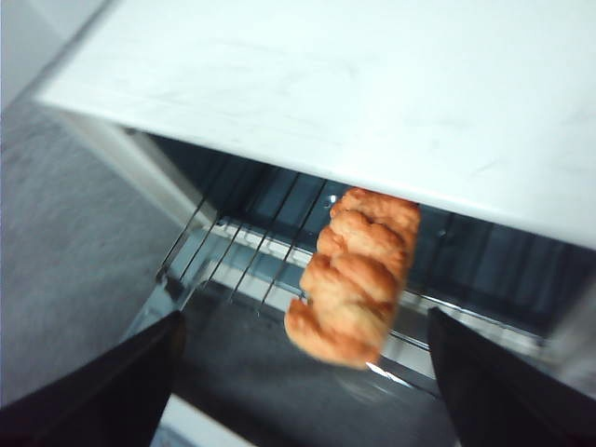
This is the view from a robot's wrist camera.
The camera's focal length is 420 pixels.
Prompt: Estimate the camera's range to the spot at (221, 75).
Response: 18.4 centimeters

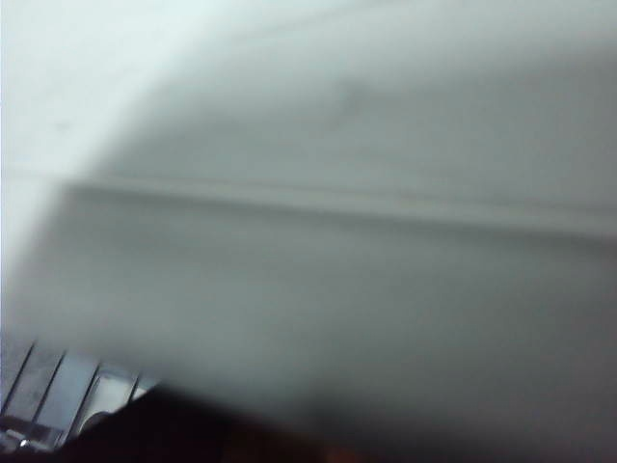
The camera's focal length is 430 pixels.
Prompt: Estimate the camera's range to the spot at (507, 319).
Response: 14.1 centimeters

